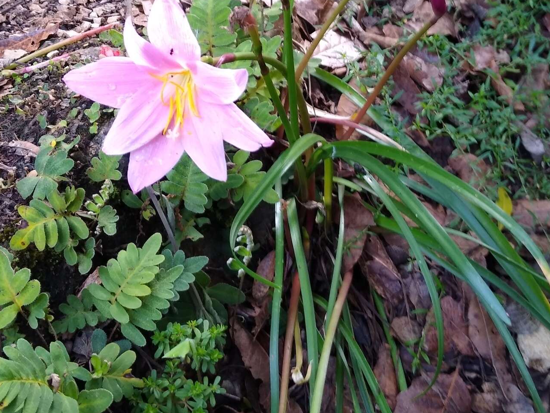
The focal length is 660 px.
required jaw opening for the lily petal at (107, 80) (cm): 2.0
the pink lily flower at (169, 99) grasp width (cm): 6.8
